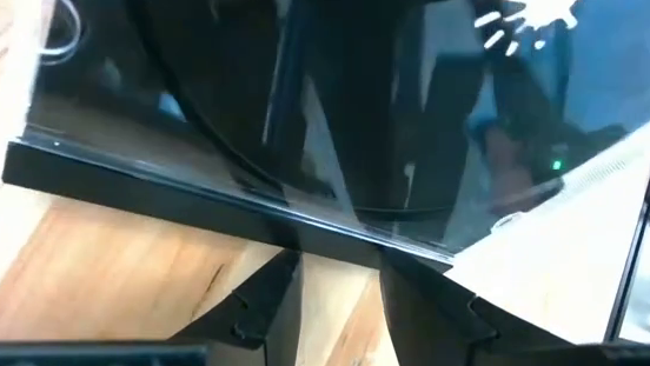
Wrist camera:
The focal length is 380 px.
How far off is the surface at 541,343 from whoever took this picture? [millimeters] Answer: 59 mm.
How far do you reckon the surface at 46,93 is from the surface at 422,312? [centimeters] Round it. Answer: 9 cm.
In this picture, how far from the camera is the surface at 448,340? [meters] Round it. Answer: 0.07 m.
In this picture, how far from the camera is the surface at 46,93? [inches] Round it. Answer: 3 in.
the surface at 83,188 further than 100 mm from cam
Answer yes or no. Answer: No.
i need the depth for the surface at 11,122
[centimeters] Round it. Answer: 7 cm.
